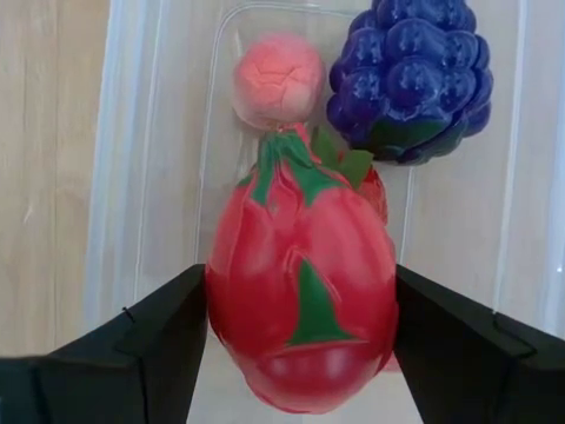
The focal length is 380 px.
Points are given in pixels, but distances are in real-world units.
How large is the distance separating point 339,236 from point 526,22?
0.143 metres

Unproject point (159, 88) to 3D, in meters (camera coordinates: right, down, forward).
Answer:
(-0.046, -0.046, 0.141)

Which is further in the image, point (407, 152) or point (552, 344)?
point (407, 152)

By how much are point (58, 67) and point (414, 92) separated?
0.124 metres

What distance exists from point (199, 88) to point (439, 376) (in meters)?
0.120

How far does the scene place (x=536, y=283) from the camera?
0.162m

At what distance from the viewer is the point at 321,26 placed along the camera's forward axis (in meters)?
0.150

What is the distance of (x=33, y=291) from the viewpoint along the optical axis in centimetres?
13.4

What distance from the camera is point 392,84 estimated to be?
0.106 meters

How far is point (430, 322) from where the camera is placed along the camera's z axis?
81 millimetres

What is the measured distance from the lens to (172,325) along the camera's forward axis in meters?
0.070

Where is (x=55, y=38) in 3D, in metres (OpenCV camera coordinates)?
(-0.084, -0.064, 0.135)

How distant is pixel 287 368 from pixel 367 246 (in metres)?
0.031

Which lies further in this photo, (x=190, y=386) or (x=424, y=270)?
(x=424, y=270)

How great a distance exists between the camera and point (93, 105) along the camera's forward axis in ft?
0.450

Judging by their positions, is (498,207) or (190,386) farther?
(498,207)

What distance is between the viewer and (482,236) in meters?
0.159

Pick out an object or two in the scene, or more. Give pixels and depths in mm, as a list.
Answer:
- pink fruit (277, 80): 118 mm
- red dragon fruit (300, 300): 79 mm
